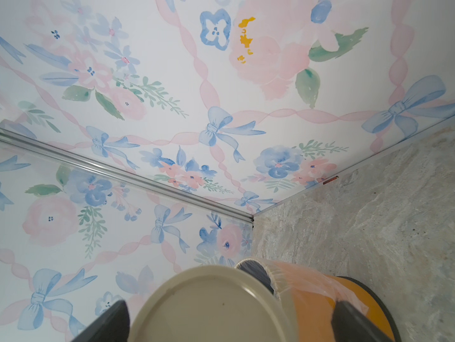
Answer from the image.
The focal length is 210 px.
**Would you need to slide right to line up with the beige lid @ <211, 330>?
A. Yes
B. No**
B

